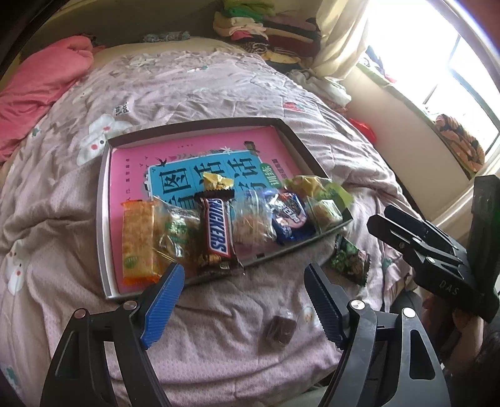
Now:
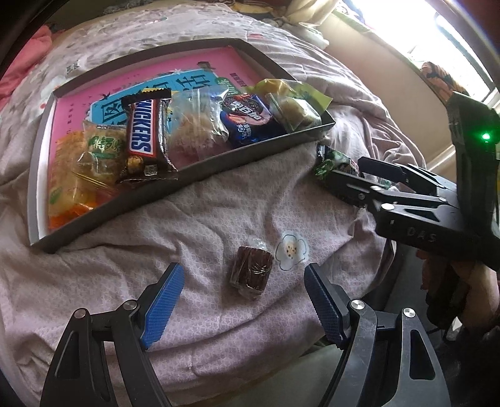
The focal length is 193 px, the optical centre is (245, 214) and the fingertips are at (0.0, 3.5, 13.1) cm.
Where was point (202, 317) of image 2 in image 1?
[245, 360]
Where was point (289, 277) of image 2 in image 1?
[305, 336]
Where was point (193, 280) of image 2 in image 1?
[241, 336]
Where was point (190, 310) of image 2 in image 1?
[236, 354]
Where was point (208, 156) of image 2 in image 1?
[260, 252]
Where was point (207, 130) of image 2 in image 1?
[262, 233]
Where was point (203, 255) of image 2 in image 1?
[249, 319]
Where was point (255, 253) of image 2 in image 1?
[286, 321]
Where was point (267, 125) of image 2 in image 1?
[303, 226]
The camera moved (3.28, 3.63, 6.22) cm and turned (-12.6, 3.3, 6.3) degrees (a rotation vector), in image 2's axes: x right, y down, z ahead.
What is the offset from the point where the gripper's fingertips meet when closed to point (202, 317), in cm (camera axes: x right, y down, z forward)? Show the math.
Same point in image 1: (245, 360)
Lens distortion: too large to triangulate
Depth by eye ≈ 11.5 cm
Right of the camera ≈ -2.9 cm
Down from the camera ≈ 7.0 cm
From the fingertips = (right, down, depth) - fingertips = (-2.9, 7.0, 11.5) - (0.0, 3.5, 13.1) = (-2.9, 3.5, -1.6) cm
Would the fingertips close on that exact spot? no
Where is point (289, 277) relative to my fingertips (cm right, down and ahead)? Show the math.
Same point in image 1: (305, 336)
Lens distortion: too large to triangulate
Depth by eye ≈ 13.9 cm
Right of the camera ≈ 3.3 cm
Down from the camera ≈ 4.8 cm
From the fingertips = (right, down, depth) - fingertips = (3.3, 4.8, 13.9) - (0.0, 3.5, 13.1) = (3.3, 1.3, 0.8) cm
Would the fingertips close on that exact spot? maybe
